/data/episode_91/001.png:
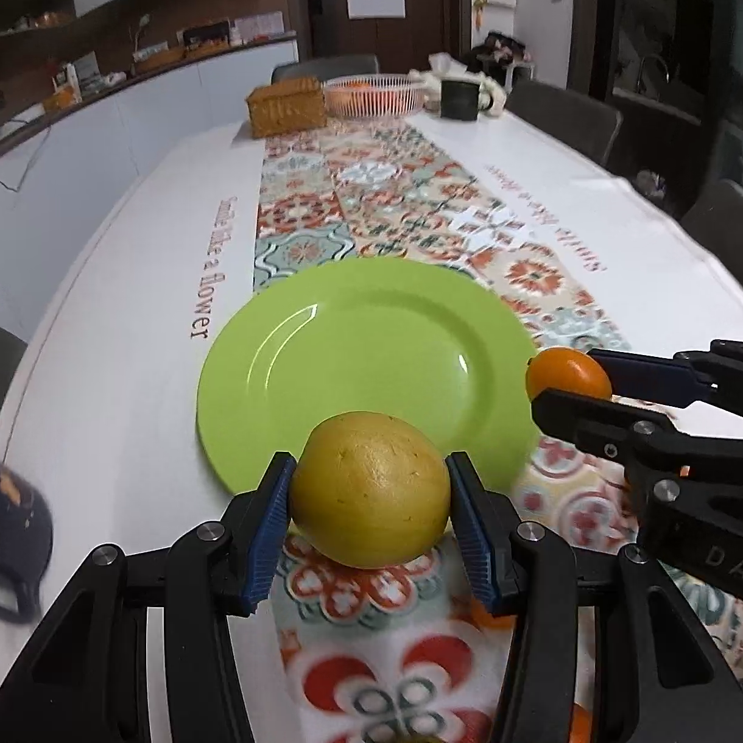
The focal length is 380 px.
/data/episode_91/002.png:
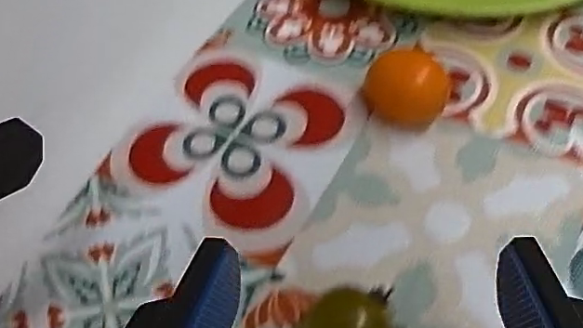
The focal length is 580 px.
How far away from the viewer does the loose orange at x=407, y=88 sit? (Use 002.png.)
The camera is 8.8 inches from the loose orange at x=407, y=88.
